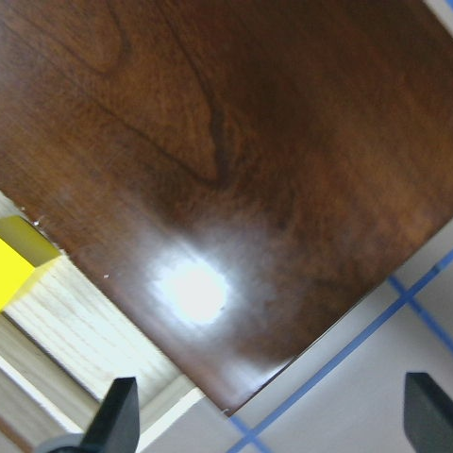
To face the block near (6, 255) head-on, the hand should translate 8.0 inches to the left and 0.5 inches up.
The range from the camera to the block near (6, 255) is 14.4 inches.
